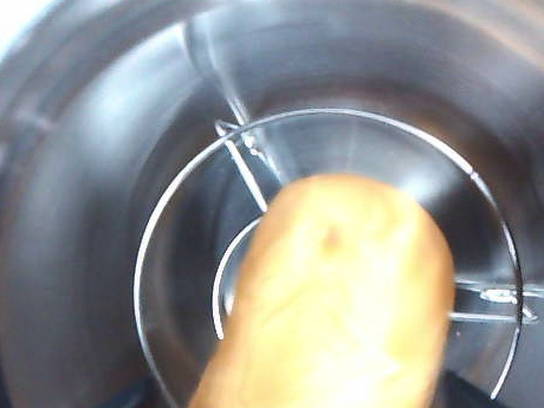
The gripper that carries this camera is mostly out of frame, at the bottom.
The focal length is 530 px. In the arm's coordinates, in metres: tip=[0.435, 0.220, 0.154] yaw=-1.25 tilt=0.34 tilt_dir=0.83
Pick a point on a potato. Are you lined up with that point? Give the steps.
Potato: at (319, 361)
Where the gripper would land: (303, 393)
Offset right in the picture ≈ 0.005 m
Offset up in the picture ≈ 0.013 m
Picture right, in the arm's axes = (cos(yaw), sin(yaw)) = (cos(-1.25), sin(-1.25)) = (0.315, -0.949)
Picture up, in the arm's axes = (-sin(yaw), cos(yaw)) = (0.949, 0.315)
Move = offset right × picture right + offset up × picture up = 0.005 × (0.315, -0.949) + 0.013 × (0.949, 0.315) = (0.014, -0.001) m
Target = tip + move = (0.435, 0.220) + (0.014, -0.001) = (0.449, 0.219) m
Distance to move = √(0.014² + (-0.001)²) = 0.014 m
Lined up (within 0.02 m)? 0.014 < 0.02, so yes
